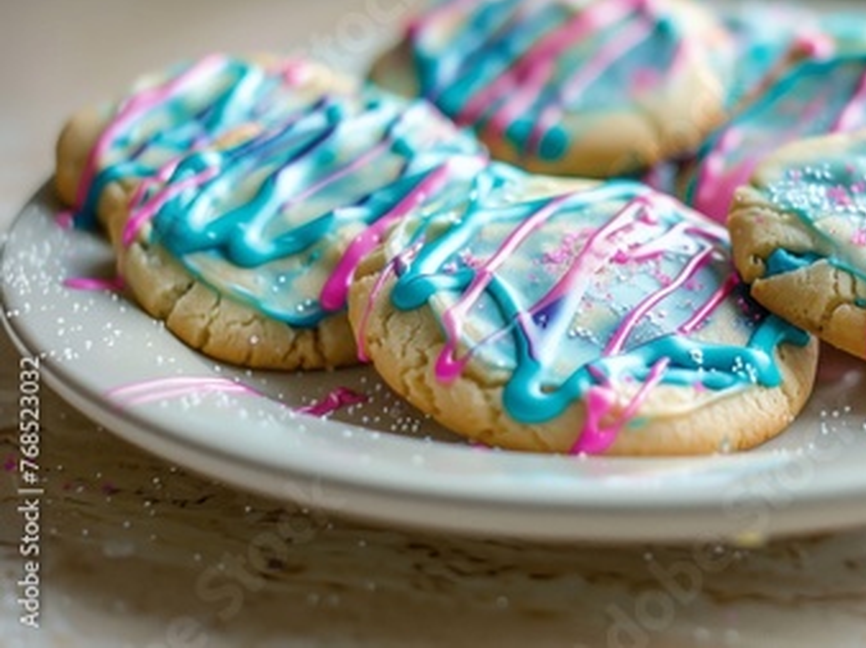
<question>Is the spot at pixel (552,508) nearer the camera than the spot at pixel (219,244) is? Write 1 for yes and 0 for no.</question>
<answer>1</answer>
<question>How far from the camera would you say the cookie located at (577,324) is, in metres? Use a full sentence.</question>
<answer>Along the camera's viewing axis, the cookie located at (577,324) is 0.415m out.</answer>
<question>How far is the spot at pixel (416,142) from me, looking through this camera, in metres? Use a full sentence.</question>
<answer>The scene depth at the spot at pixel (416,142) is 0.473m.</answer>
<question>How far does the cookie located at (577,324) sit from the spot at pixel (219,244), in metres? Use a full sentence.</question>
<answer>The estimated distance from the cookie located at (577,324) to the spot at pixel (219,244) is 0.069m.</answer>
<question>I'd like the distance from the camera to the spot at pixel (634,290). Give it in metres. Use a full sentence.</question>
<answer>From the viewpoint of this photo, the spot at pixel (634,290) is 0.423m away.</answer>
